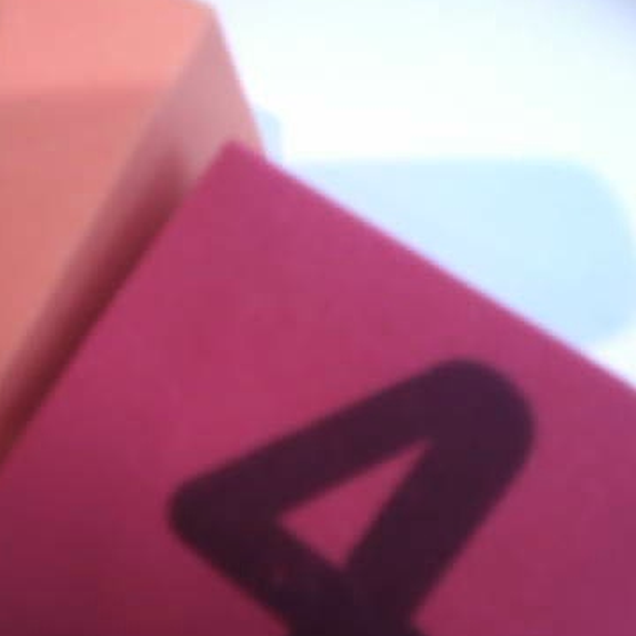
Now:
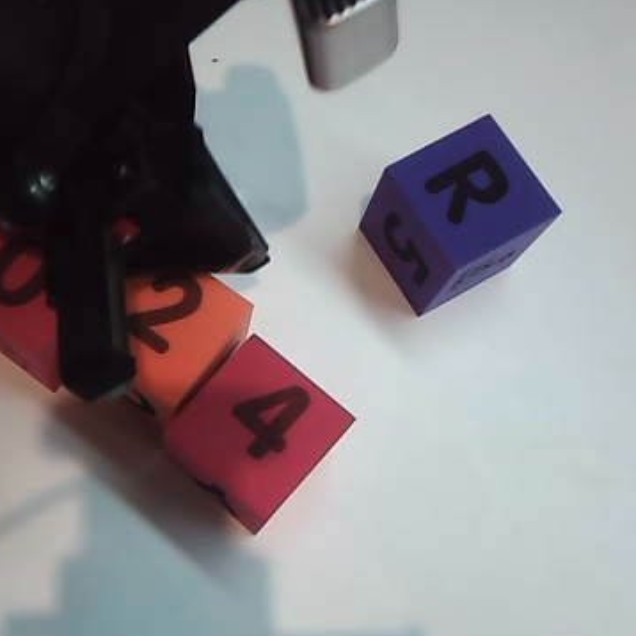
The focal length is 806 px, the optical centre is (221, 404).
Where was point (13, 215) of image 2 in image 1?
out of view
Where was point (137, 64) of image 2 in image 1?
out of view
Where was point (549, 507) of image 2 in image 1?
out of view
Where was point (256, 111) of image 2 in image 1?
out of view
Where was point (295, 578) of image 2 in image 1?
out of view
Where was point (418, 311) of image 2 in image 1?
out of view
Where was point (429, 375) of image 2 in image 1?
out of view
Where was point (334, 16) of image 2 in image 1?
out of view
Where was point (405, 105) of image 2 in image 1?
out of view
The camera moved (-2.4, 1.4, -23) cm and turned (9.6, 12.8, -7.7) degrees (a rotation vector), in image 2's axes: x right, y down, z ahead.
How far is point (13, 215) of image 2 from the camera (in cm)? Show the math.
In image 1: out of view, so can't triangulate
Estimated depth ~ 21.1 cm
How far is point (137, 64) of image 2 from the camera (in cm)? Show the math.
In image 1: out of view, so can't triangulate
Estimated depth ~ 20.0 cm
